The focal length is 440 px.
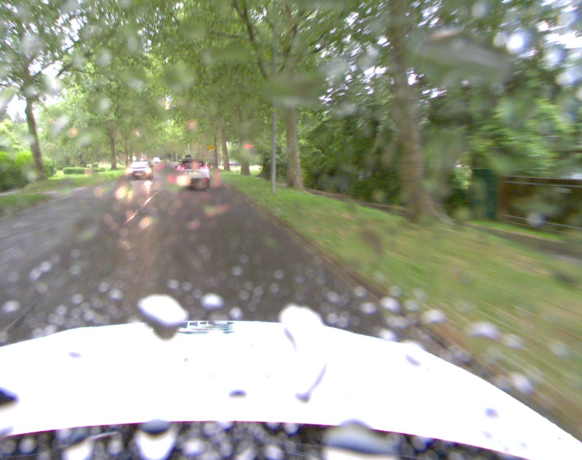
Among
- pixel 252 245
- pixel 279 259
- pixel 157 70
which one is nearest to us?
pixel 279 259

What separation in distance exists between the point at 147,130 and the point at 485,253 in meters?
67.9

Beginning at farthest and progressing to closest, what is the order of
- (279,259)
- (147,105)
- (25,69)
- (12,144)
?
(147,105), (12,144), (25,69), (279,259)

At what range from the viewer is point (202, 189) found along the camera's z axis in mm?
20851

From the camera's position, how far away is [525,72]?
2033cm

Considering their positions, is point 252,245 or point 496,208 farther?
point 496,208

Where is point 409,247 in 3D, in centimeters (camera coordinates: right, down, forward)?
(167, 21, 727)

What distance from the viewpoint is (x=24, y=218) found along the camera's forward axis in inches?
403

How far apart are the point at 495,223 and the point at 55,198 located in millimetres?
15727

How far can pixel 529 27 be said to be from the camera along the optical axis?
10.1 m

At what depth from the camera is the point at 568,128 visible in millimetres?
22641

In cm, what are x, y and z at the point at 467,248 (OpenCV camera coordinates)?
(260, 21, 772)

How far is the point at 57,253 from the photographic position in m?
6.59

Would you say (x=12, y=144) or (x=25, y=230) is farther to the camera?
(x=12, y=144)

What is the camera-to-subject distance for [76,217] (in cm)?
1062

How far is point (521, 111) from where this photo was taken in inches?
742

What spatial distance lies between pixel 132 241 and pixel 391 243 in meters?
4.48

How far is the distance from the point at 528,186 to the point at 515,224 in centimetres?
147

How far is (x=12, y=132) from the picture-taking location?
40.1m

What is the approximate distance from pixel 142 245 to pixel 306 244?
2886mm

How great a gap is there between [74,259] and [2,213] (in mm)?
6433

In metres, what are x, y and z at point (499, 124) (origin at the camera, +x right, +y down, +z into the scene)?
(8.13, -4.36, 19.67)

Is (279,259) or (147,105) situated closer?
(279,259)
